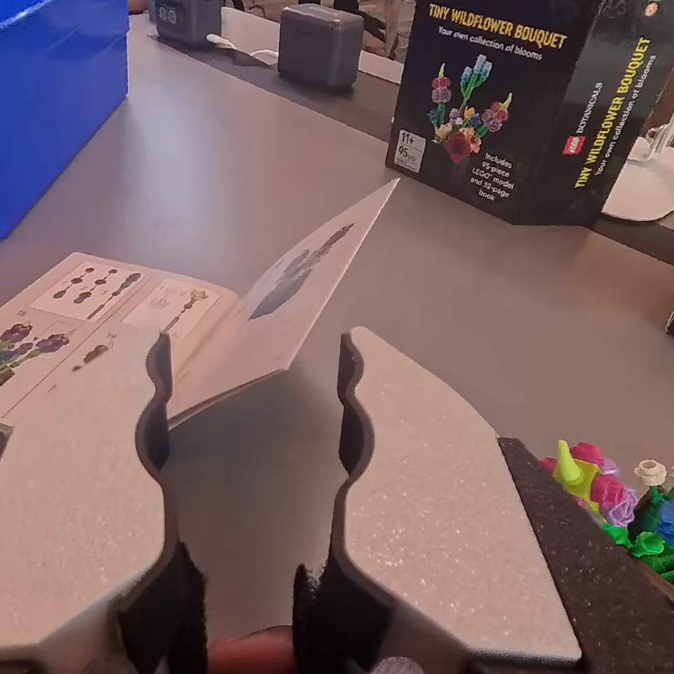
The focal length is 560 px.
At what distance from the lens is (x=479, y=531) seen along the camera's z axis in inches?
3.11

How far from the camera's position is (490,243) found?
361 mm

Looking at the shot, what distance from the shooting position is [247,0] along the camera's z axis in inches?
137.31

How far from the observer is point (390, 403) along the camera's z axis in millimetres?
103

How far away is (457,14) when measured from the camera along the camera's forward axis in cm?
35.7

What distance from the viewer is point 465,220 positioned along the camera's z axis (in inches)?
15.05

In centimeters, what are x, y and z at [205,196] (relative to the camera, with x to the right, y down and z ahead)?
(-9.0, -9.2, 36.8)

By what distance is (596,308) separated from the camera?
1.044 feet

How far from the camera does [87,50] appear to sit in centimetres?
38.1

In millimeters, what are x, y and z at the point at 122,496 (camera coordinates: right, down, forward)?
(-32, 23, 77)

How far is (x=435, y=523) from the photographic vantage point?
7.9 centimetres

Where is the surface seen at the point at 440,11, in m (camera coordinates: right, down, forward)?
(0.058, -0.196, 0.365)
